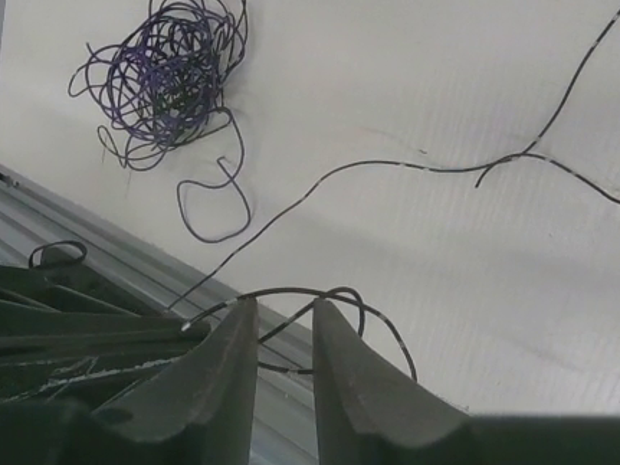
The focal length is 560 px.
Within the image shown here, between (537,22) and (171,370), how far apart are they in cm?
26.2

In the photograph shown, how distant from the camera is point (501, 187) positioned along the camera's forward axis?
0.291 m

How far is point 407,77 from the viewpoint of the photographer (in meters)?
0.319

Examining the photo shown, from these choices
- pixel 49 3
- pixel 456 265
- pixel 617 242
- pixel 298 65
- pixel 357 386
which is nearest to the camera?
pixel 357 386

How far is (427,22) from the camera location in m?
0.311

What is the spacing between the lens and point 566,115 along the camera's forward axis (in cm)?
27.3

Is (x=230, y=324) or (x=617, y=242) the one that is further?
(x=617, y=242)

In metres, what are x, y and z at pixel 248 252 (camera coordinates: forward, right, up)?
(0.394, -0.044, -0.014)

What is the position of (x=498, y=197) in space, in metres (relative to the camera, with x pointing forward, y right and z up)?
(0.292, 0.096, 0.018)

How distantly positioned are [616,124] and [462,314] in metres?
0.118

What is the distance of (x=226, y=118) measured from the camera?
15.72 inches

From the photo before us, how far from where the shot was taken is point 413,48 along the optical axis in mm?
316

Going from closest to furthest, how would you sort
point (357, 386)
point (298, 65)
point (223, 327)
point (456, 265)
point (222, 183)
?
point (357, 386) < point (223, 327) < point (456, 265) < point (298, 65) < point (222, 183)

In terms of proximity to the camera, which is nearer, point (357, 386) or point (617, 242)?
point (357, 386)

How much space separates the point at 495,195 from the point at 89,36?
0.382 m

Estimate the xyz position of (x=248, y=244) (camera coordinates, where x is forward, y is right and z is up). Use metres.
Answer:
(0.393, -0.044, -0.008)

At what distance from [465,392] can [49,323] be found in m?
0.232

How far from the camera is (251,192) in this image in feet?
1.278

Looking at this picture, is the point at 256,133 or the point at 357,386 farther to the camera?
the point at 256,133

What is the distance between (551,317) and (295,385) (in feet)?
0.559

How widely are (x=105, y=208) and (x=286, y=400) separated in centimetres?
24.1

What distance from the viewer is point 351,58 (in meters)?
0.338

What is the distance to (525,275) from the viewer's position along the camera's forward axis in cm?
28.6
